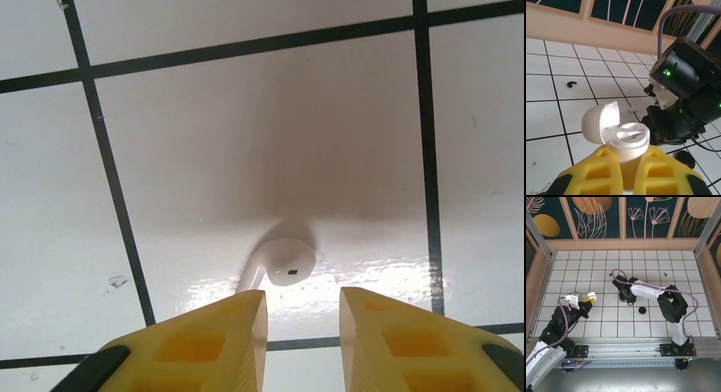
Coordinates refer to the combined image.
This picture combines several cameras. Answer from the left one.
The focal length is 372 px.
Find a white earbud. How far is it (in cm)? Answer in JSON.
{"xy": [284, 261], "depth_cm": 12.1}
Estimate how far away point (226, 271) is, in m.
0.124
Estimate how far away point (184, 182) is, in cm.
11.8
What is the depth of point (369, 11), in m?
0.102
